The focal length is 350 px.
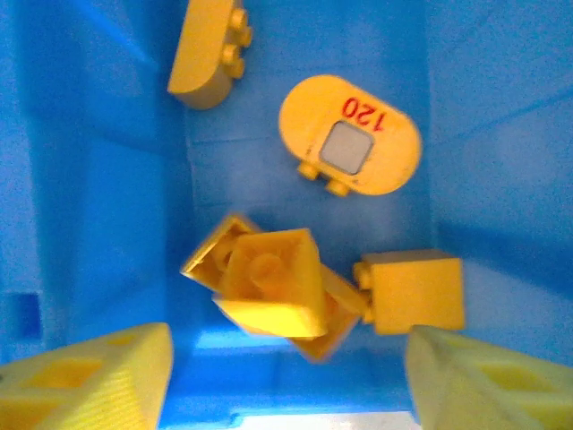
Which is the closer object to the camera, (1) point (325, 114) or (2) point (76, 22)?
(2) point (76, 22)

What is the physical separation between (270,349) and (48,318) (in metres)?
0.109

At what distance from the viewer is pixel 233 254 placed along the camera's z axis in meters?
0.138

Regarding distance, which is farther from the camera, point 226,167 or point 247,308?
point 226,167

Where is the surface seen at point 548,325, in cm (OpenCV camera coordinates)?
(7.7, 3.2, 10.2)

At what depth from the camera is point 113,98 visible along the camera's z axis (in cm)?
11.5

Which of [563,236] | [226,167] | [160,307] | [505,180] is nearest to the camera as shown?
[563,236]

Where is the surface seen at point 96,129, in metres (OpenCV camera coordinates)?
(-0.057, -0.026, 0.105)

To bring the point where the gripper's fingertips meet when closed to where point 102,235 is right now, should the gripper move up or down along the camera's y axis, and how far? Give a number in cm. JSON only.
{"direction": "up", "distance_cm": 2.8}

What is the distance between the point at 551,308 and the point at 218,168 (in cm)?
14.9

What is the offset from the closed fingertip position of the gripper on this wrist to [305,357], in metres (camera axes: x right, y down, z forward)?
(0.008, 0.032, 0.067)

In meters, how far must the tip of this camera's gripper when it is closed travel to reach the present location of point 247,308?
0.035

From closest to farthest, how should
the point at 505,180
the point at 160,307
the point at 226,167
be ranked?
1. the point at 505,180
2. the point at 160,307
3. the point at 226,167

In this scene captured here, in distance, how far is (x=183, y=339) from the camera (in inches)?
6.33

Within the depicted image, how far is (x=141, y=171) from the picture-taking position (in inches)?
5.19

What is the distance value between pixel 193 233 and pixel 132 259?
6.1 cm

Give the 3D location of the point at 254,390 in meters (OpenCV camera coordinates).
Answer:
(-0.012, 0.070, 0.141)

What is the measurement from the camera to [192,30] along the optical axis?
0.152 metres

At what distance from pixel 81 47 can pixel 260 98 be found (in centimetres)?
9.4

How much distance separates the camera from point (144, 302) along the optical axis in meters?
0.128

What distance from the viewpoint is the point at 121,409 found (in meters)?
0.068

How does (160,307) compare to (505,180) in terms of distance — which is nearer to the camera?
(505,180)

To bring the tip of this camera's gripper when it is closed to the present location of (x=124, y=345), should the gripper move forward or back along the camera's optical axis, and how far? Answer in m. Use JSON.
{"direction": "back", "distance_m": 0.017}

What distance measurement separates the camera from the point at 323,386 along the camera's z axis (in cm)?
14.0

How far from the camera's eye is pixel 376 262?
15.6cm

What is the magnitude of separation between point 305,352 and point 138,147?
0.350ft
